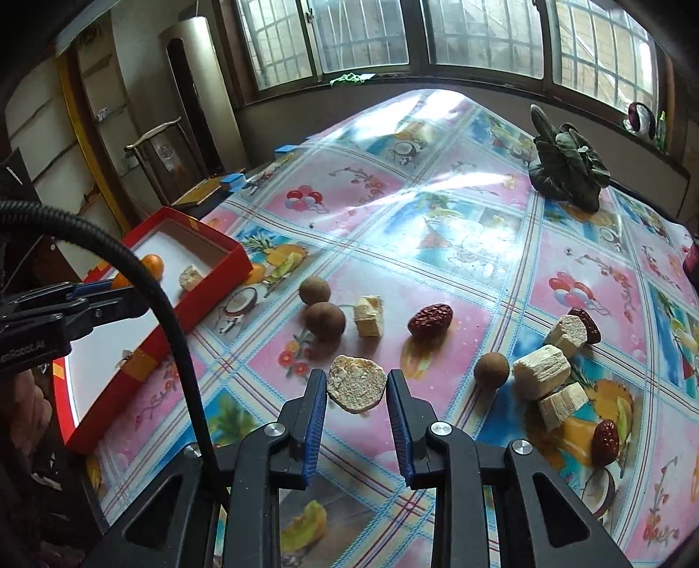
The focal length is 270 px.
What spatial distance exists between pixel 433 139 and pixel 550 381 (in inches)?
14.21

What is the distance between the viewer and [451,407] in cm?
13.7

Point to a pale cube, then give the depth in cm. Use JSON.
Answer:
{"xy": [369, 315], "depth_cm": 16.2}

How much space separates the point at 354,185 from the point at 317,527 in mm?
328

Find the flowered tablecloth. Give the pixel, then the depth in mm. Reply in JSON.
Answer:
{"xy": [437, 210], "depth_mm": 260}

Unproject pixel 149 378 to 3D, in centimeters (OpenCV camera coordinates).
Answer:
(-17.3, 5.8, 17.7)

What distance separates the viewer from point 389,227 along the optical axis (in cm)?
25.1

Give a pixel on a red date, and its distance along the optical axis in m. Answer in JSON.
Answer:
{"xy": [430, 320], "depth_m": 0.158}

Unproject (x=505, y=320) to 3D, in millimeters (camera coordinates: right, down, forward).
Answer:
(106, 7, 165)

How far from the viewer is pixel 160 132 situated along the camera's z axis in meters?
1.04

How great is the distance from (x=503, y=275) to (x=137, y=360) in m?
0.30

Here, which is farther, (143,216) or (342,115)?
(143,216)

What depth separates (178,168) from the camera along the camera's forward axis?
4.111ft

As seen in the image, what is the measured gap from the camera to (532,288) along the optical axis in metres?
0.18

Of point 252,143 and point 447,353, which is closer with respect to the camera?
point 447,353

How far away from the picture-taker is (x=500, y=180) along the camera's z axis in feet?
0.97

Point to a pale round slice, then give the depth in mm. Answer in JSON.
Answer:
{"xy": [356, 383], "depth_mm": 116}

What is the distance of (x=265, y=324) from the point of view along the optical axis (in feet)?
0.65

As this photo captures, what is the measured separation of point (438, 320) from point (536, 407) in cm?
8.3

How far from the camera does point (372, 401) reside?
112 mm

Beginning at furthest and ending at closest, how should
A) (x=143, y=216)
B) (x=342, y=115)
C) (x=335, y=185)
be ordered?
1. (x=143, y=216)
2. (x=342, y=115)
3. (x=335, y=185)
